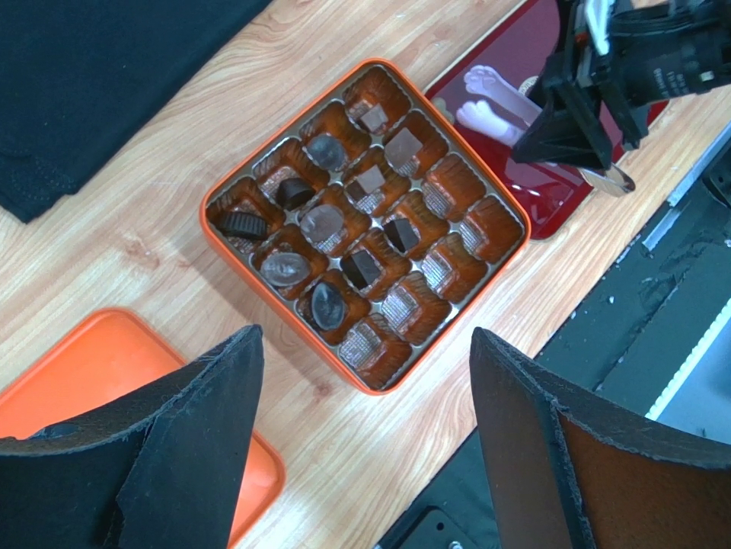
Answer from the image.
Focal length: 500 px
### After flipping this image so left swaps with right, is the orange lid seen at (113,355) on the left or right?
Right.

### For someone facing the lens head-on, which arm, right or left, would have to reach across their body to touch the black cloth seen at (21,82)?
Left.

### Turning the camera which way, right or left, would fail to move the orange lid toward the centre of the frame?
Right.

